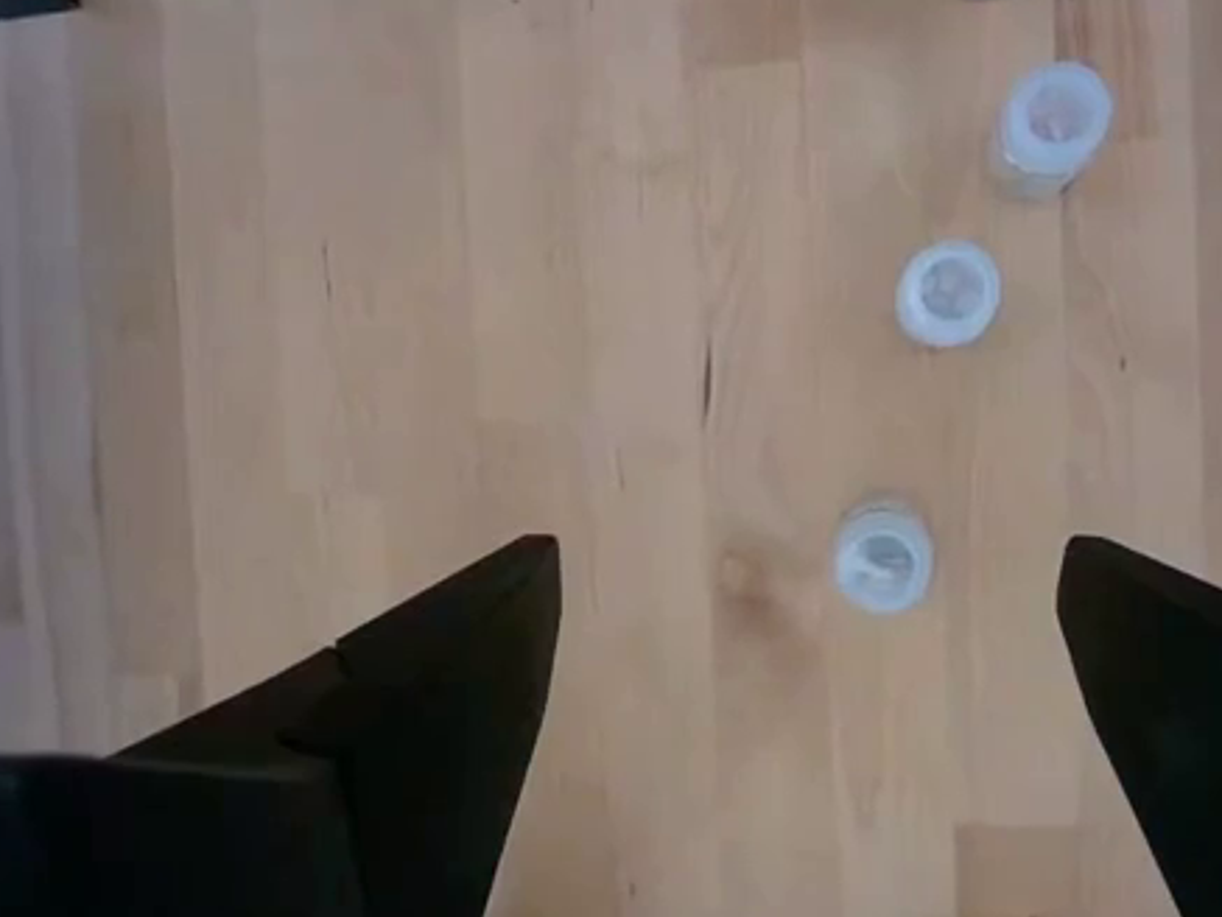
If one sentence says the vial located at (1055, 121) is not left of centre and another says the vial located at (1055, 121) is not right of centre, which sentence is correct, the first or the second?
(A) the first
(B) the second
(A) the first
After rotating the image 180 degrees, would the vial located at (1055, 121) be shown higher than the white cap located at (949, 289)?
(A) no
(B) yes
(A) no
